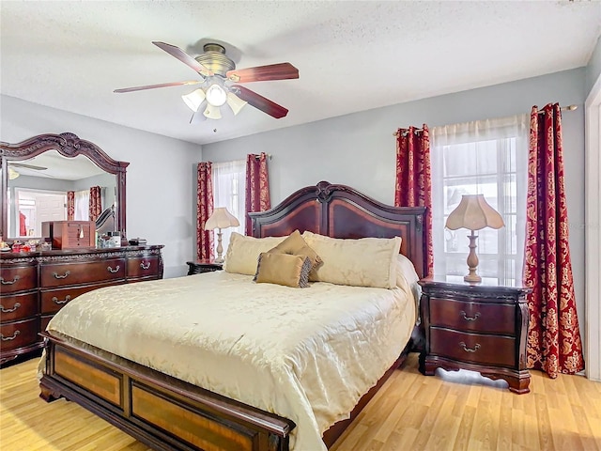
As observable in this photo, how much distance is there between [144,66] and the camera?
2758mm

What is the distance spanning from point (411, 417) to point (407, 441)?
0.90ft

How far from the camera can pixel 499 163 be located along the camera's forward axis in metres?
3.17

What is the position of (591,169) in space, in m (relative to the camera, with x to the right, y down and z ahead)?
(2.33, -0.45, 2.76)

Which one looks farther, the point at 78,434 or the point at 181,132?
the point at 181,132

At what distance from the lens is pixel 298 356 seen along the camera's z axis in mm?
1498

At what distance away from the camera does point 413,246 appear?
11.1 ft

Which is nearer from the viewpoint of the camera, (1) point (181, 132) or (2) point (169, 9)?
(2) point (169, 9)

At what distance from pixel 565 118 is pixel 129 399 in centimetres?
386

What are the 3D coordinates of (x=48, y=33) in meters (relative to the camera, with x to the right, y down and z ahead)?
(-1.68, -1.28, 2.29)

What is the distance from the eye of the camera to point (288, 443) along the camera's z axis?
1386mm

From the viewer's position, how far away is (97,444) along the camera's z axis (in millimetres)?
2010

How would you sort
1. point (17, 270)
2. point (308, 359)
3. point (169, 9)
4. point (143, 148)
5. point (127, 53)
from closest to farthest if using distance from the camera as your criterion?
point (308, 359) → point (169, 9) → point (127, 53) → point (17, 270) → point (143, 148)

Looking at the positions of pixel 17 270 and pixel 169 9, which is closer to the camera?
pixel 169 9

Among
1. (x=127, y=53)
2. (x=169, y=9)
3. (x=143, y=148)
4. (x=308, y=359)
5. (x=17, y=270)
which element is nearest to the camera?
(x=308, y=359)

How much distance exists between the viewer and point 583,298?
2.86 m

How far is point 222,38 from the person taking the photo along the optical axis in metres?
2.36

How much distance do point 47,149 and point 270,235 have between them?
2614mm

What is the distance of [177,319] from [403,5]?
2.23 m

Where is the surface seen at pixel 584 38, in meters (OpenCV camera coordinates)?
(2.00, -1.31, 2.43)

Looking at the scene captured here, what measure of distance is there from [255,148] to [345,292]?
290cm

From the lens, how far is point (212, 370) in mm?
1594

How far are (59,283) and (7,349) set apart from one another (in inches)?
27.2
